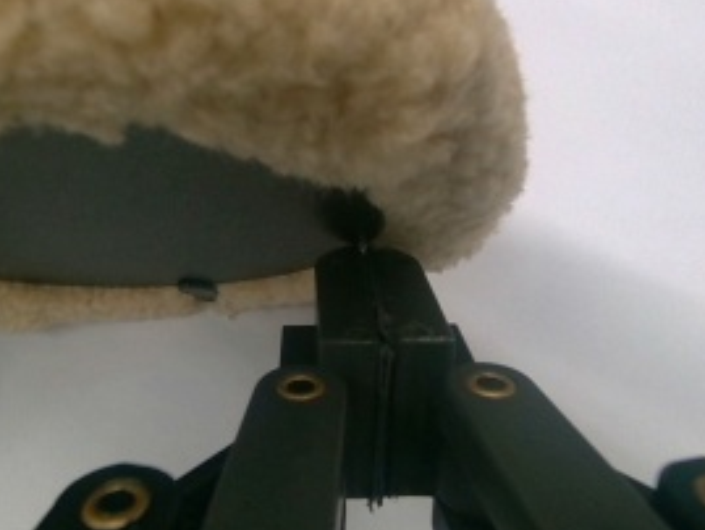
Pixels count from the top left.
Question: The point at [491, 389] is how far from the camera? In centimetres, please. Answer in JSON.
Answer: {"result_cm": 7.3}

Question: Which is the more distant of the point at [263, 468] and the point at [567, 331]? Answer in JSON.
Answer: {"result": "point at [567, 331]"}

Question: From the viewpoint of this shot, is the point at [528, 22] under 31cm away? Answer in JSON.
Answer: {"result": true}

Question: The point at [617, 347] nearer to the lens than the point at [664, 82]? Answer in JSON.
Answer: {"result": true}

Question: Estimate depth: the point at [473, 279]. In centimetres, please. Answer in JSON.
Answer: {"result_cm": 15.3}

Question: How far do you reckon the point at [664, 82] is from the point at [567, 331]? In centimetres, please. Answer in JSON.
Answer: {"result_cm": 9.5}

